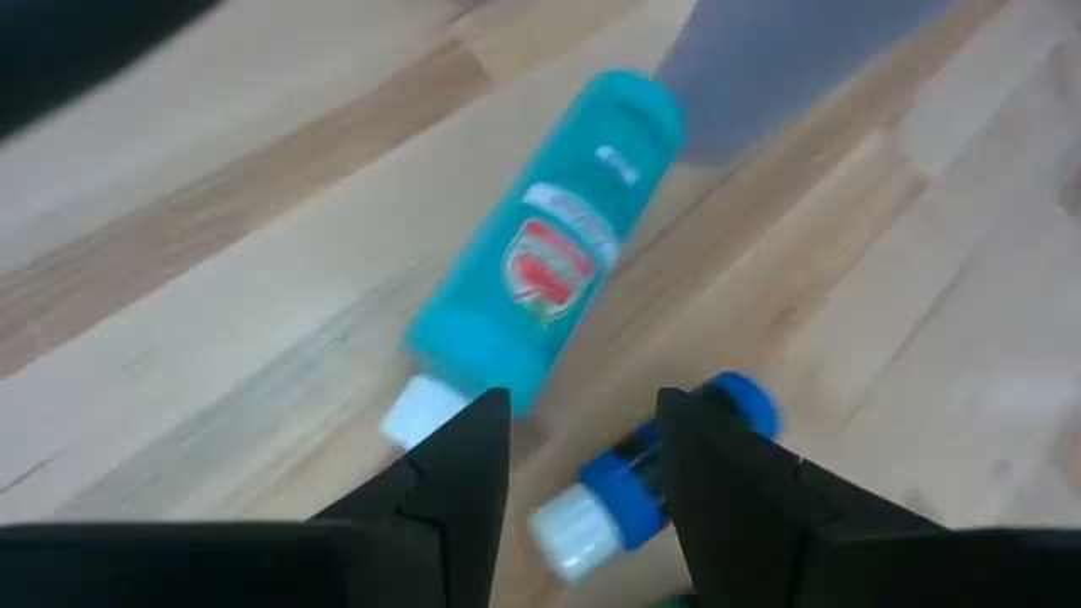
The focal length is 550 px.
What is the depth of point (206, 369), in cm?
18.8
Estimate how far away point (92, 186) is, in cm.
19.4
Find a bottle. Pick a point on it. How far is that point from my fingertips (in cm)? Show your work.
Where the fingertips would meet: at (594, 405), depth ~ 11.0 cm
Bottle: at (494, 326), depth ~ 16.9 cm
Ahead = object depth - fingertip depth = 16.9 - 11.0 = 5.9 cm
Right of the fingertips ~ -2.5 cm
Down from the fingertips ~ -1.4 cm
Straight-line distance = sqrt(ahead**2 + right**2 + down**2) = sqrt(5.9**2 + (-2.5)**2 + (-1.4)**2) = 6.6 cm
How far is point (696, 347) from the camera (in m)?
0.24
